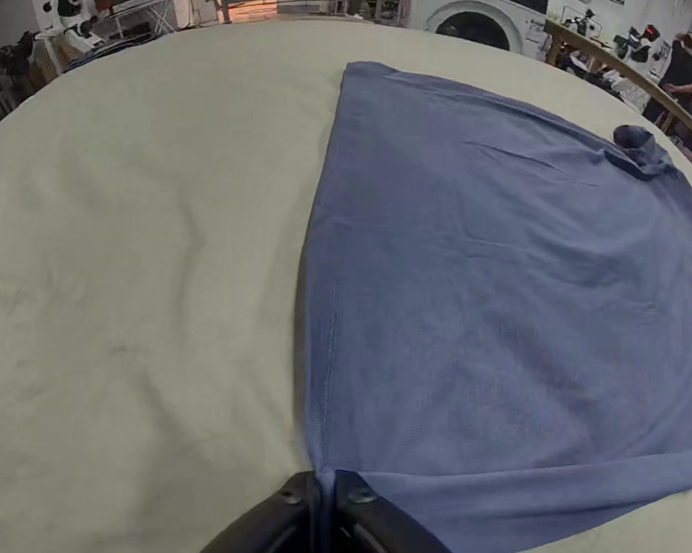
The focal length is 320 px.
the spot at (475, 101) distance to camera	312 mm
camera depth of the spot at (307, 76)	331 mm
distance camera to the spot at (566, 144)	297 mm
